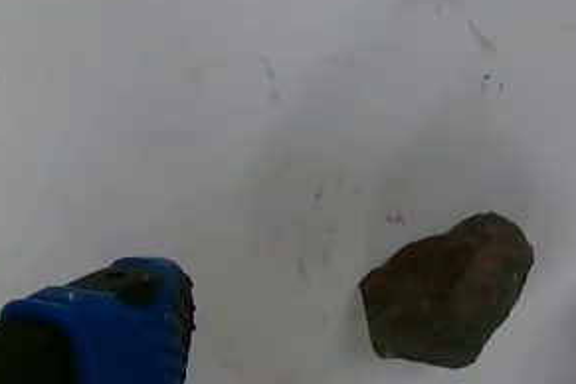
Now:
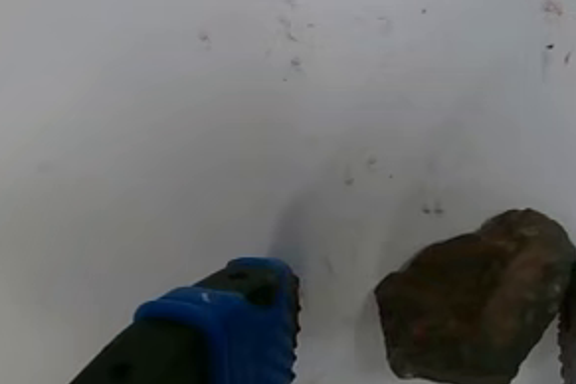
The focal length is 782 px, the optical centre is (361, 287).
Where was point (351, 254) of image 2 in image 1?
[325, 257]
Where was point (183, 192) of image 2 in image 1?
[179, 206]
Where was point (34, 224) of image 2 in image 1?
[49, 237]
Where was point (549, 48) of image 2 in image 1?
[486, 78]
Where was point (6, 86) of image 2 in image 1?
[28, 117]
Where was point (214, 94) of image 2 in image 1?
[206, 121]
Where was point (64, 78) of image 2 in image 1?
[77, 110]
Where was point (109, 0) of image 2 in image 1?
[117, 44]
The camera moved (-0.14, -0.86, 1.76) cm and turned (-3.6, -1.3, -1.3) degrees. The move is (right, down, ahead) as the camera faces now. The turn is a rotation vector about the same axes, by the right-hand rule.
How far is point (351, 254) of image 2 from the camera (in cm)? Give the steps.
In image 1: (325, 257)
Lens distortion: small
With the camera's turn undone = (325, 257) rotated by (3.6, 1.3, 1.3) degrees = (344, 207)
Parallax in y = 207 - 254 = -47 px
Pixels from centre = 207 - 287 = -80 px
Depth = (focal length * move down - pixels from centre * move ahead) / parallax = (782 * (-0.86) - (-80) * 1.76) / (-47) = (-672.52 - (-140.8)) / (-47) = -531.72 / (-47) = 11.3 cm
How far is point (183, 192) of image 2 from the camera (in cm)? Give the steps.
In image 1: (179, 206)
Lens distortion: small
With the camera's turn undone = (179, 206) rotated by (3.6, 1.3, 1.3) degrees = (199, 153)
Parallax in y = 153 - 192 = -39 px
Pixels from centre = 153 - 287 = -134 px
Depth = (focal length * move down - pixels from centre * move ahead) / parallax = (782 * (-0.86) - (-134) * 1.76) / (-39) = (-672.52 - (-235.84)) / (-39) = -436.68 / (-39) = 11.2 cm
